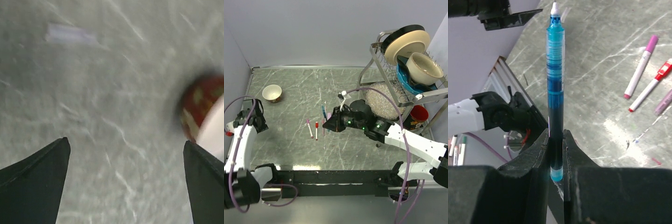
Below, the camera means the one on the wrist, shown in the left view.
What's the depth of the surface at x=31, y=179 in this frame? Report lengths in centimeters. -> 9.8 cm.
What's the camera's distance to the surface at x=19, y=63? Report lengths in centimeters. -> 21.1 cm.
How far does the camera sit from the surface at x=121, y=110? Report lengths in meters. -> 0.297 m.
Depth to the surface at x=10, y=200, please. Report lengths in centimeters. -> 8.3 cm.
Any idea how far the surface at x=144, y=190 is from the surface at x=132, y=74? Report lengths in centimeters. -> 22.9 cm.
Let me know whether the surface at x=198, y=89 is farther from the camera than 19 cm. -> Yes.
